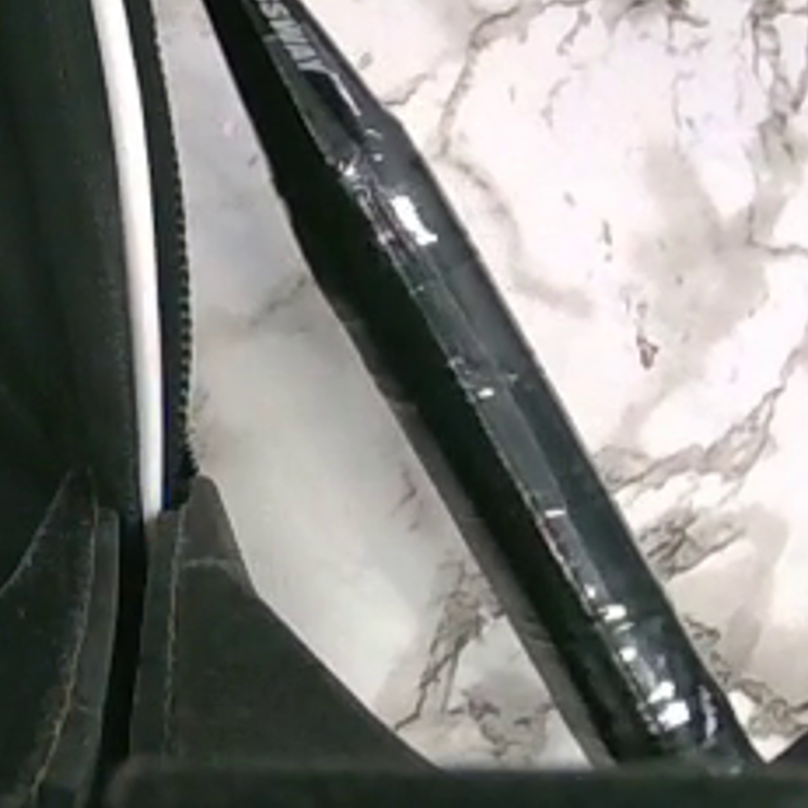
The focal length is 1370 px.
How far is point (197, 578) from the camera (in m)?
0.11
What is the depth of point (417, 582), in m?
0.30
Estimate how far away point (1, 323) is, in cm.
15.0
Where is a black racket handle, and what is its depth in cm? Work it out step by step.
Position in the image: (404, 281)
Endpoints: (383, 383), (508, 313)
Apparent size = √((508 − 383)² + (383 − 313)²) = 143 px
True size ≈ 2.2 cm
Depth = focal length × true size ÷ apparent size = 1370 × 2.2 ÷ 143 = 21.1 cm
